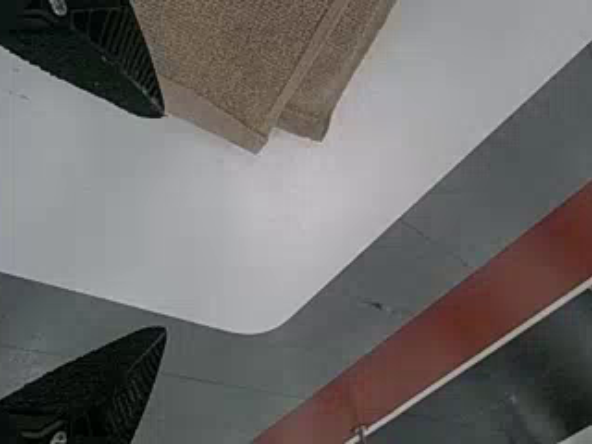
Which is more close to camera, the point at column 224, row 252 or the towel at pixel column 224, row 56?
The towel at pixel column 224, row 56, by the look of it.
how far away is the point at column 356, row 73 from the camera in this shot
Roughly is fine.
Roughly 0.25 meters from the viewpoint.
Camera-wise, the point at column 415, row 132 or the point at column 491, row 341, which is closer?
The point at column 415, row 132 is nearer.
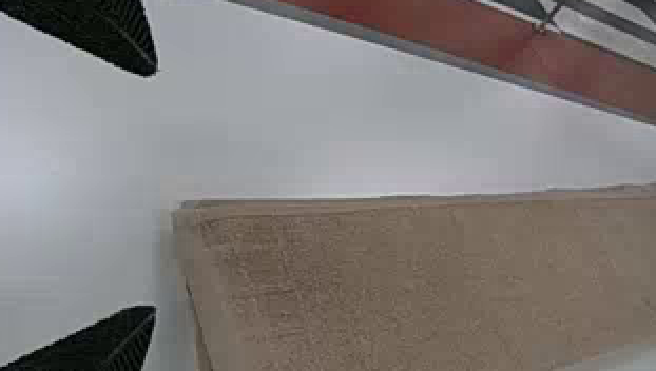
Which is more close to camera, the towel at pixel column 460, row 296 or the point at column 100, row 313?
The point at column 100, row 313, by the look of it.
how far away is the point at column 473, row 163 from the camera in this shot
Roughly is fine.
Roughly 0.48 meters from the viewpoint.
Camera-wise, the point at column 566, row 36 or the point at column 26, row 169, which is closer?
The point at column 26, row 169 is nearer.
